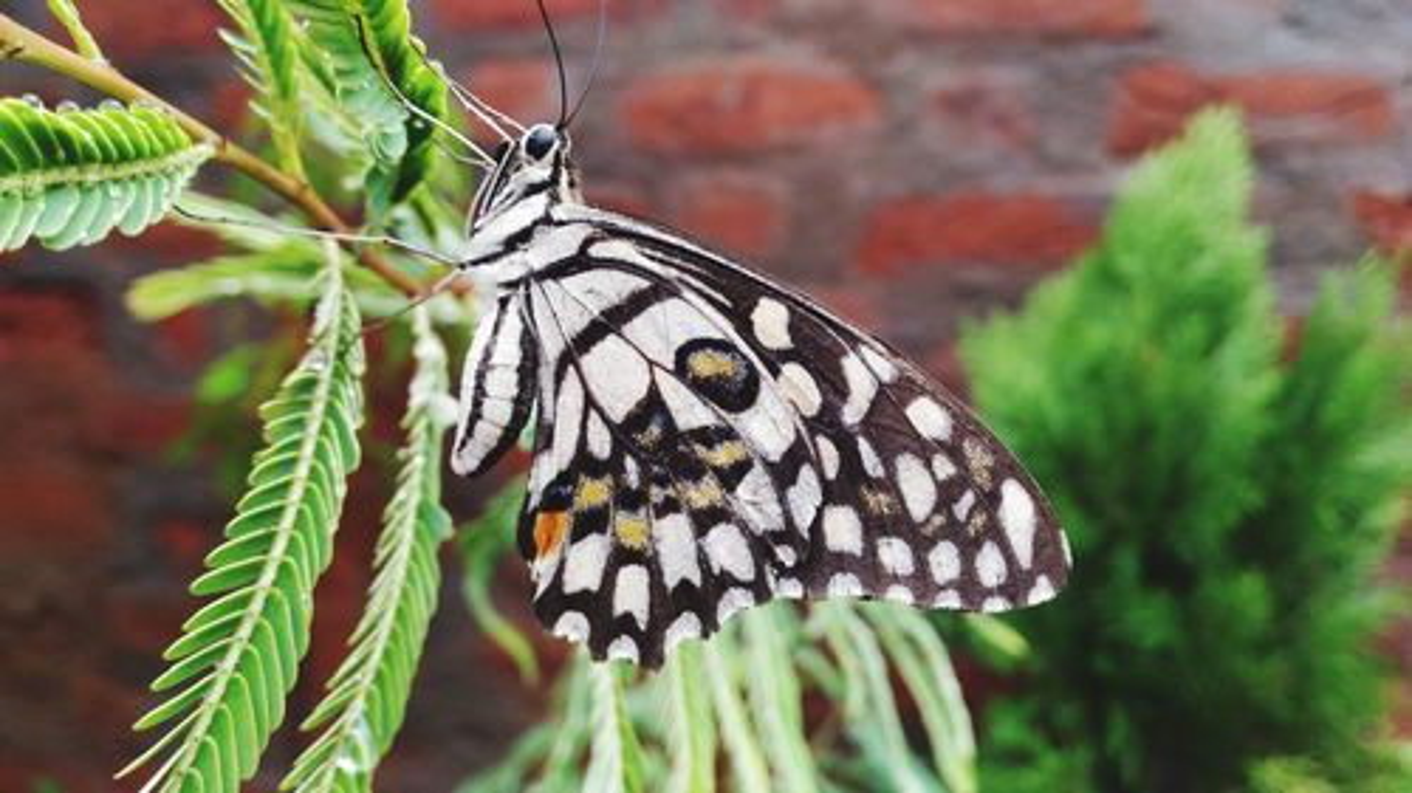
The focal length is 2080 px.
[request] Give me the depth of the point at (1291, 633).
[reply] 132.7 cm.
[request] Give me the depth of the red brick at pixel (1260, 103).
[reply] 157.7 cm.
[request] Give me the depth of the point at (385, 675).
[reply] 102.2 cm.
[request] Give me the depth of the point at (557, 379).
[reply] 117.8 cm.
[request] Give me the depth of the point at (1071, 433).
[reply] 135.4 cm.
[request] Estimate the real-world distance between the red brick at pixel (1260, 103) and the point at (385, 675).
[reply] 87.9 cm.
